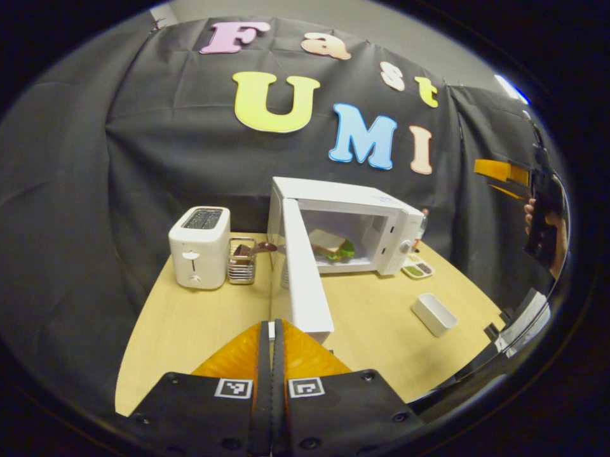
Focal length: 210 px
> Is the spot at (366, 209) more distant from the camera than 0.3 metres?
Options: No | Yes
Yes
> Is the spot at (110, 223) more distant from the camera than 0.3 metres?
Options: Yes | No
Yes
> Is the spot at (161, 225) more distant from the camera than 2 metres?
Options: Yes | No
No
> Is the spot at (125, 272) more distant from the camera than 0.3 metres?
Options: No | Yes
Yes
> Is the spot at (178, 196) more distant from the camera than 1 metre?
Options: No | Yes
No
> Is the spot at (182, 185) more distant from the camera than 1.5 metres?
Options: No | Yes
No
